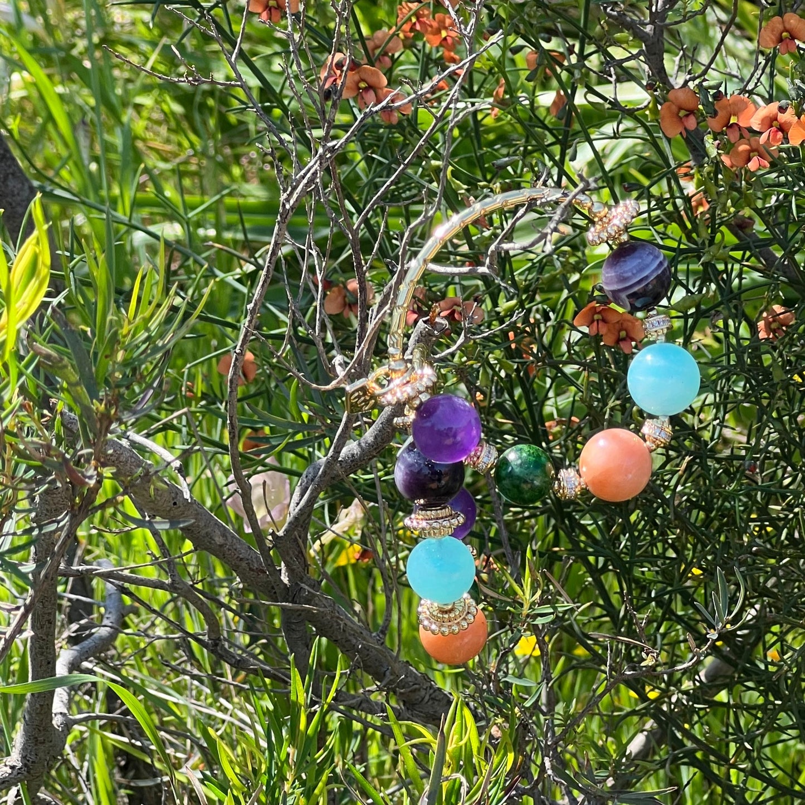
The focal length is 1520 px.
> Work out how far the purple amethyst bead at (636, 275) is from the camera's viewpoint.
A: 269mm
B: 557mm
A
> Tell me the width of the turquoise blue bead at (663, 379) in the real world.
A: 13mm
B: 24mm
A
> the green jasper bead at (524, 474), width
11mm
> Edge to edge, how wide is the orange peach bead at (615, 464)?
13mm
